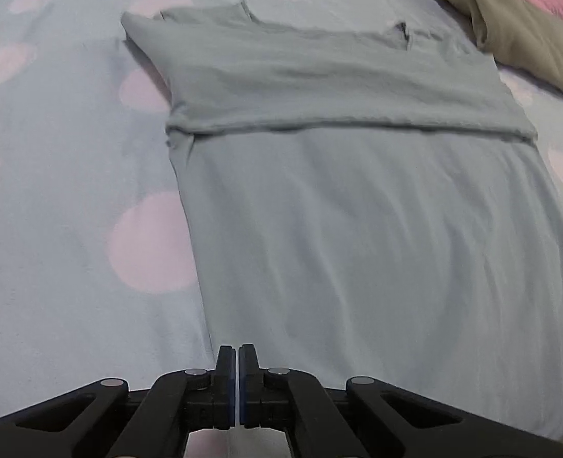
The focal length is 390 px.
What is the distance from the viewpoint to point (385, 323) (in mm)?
256

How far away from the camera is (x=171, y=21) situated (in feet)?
1.174

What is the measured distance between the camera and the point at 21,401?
0.581 ft

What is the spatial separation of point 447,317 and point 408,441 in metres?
0.233

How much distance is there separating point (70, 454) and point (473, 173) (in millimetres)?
391

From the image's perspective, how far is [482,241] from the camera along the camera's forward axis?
1.034 ft

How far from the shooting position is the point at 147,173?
0.266m

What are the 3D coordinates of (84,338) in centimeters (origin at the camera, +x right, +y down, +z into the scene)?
(-11.9, 6.6, 20.6)

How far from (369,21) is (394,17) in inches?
2.41

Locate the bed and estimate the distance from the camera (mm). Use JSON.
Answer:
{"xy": [58, 237], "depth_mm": 230}

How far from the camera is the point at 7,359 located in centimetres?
18.6

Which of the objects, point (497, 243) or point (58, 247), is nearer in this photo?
point (58, 247)

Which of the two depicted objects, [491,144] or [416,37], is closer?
[491,144]

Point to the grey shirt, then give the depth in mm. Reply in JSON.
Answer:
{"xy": [365, 227], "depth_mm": 290}

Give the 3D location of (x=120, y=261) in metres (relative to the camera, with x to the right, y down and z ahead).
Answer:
(-0.104, 0.020, 0.234)

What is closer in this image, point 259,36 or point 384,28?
point 259,36

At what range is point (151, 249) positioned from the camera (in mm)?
242

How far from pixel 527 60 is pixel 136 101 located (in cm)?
58.1

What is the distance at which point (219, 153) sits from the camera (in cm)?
28.6
